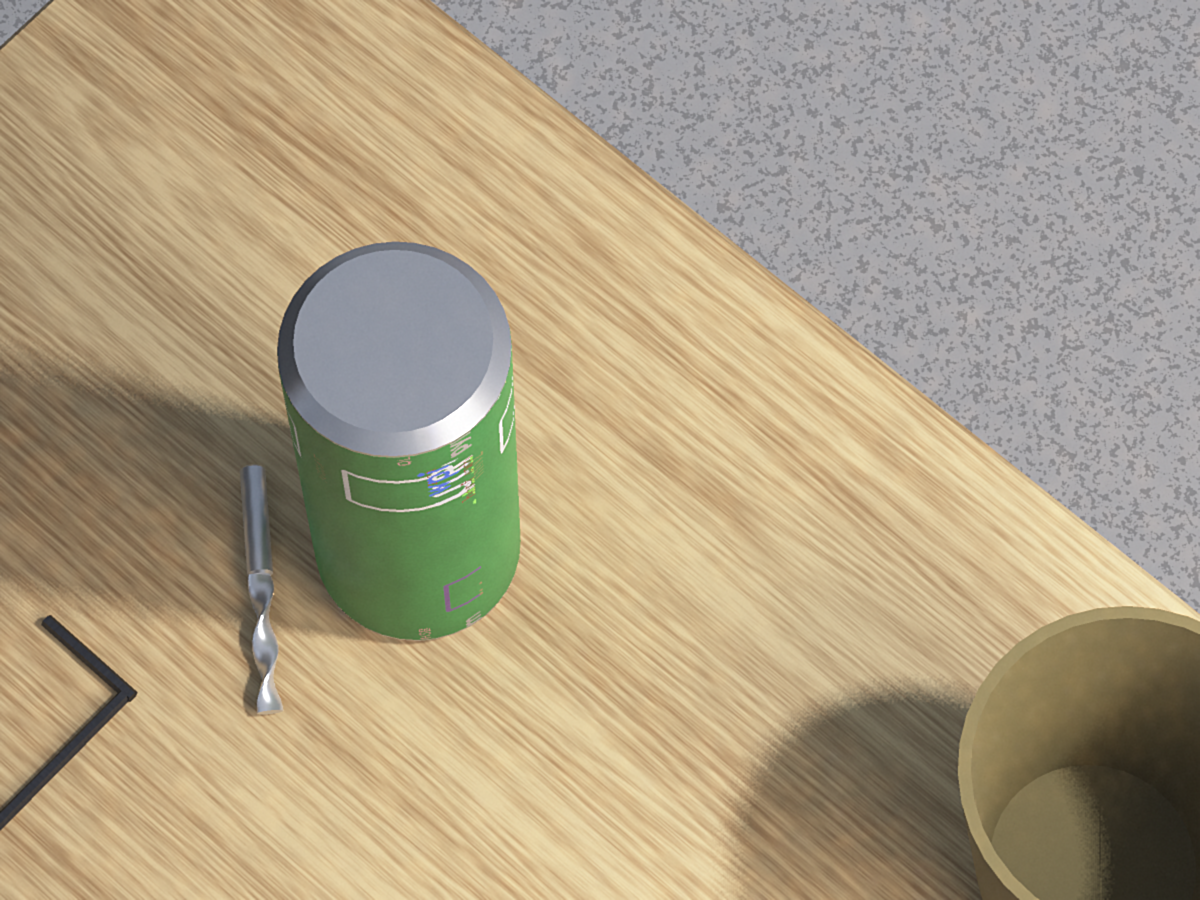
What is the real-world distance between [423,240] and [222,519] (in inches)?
3.74

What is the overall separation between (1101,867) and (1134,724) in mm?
39

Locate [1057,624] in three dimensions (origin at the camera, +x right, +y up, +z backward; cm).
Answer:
(10.7, -4.1, -84.4)

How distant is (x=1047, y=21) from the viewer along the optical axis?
1.834m

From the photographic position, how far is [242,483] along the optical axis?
937 millimetres

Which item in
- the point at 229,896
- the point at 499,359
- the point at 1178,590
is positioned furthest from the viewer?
the point at 1178,590

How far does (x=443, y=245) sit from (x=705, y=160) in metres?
0.845

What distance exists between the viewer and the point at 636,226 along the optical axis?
0.971 metres

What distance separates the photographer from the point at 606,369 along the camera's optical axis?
3.135 feet

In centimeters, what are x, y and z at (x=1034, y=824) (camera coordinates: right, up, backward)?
(10.9, -9.4, -90.5)

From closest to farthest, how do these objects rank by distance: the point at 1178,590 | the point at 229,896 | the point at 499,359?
the point at 499,359 → the point at 229,896 → the point at 1178,590

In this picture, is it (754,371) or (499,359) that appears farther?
(754,371)

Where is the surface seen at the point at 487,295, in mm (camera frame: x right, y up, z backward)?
(-26, 35, -818)

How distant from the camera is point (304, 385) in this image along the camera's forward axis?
80.8 cm

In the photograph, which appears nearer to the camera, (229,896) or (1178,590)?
(229,896)

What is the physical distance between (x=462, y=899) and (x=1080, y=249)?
3.116 feet

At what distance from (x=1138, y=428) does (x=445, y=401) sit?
989mm

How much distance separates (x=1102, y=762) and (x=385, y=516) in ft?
0.654

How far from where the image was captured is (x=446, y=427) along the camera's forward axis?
0.806 metres

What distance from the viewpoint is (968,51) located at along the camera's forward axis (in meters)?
1.828

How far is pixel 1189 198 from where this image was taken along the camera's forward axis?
70.75 inches

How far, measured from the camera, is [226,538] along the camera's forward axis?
3.074 ft

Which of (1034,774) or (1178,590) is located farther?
(1178,590)
